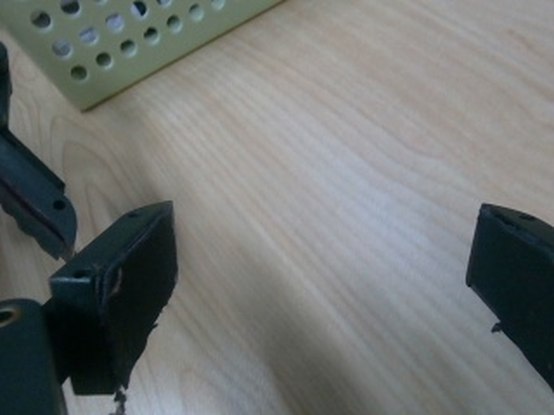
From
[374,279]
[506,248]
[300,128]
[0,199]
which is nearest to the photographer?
[506,248]

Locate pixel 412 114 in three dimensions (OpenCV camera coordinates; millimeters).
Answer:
(65, -44, 178)

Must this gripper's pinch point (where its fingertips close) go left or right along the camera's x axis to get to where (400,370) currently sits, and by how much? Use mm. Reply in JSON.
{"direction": "right", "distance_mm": 29}

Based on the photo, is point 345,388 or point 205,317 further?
point 205,317

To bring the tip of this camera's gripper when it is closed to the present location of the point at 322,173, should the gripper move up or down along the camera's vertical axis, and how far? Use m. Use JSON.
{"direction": "up", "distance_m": 0.022}

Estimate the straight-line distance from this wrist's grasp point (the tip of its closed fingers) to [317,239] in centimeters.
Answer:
3.9

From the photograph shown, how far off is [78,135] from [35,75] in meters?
0.077

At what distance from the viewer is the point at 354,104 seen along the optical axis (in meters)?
0.188

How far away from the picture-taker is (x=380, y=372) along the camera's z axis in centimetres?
12.0

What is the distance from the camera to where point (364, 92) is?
7.56 inches

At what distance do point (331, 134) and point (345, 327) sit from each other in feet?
0.301

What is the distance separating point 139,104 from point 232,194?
92 mm

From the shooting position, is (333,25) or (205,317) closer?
(205,317)

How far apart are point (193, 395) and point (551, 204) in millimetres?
149

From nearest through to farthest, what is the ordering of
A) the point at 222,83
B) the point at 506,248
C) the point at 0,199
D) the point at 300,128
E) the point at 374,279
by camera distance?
1. the point at 506,248
2. the point at 0,199
3. the point at 374,279
4. the point at 300,128
5. the point at 222,83

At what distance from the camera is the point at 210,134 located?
0.636 feet

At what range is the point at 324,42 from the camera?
0.723 feet

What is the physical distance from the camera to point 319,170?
0.169 m

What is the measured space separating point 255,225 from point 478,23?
172 mm

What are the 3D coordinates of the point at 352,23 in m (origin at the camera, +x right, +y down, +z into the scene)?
(0.046, -0.112, 0.226)

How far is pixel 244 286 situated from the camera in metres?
0.145

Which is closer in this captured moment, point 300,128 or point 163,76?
point 300,128

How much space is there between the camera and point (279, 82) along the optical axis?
208 millimetres

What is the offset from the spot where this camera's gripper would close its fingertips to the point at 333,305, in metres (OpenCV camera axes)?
(0.009, 0.029, 0.023)

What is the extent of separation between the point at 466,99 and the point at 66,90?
207 mm

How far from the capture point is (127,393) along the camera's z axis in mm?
131

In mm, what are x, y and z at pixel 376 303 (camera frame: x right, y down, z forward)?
(35, 34, 133)
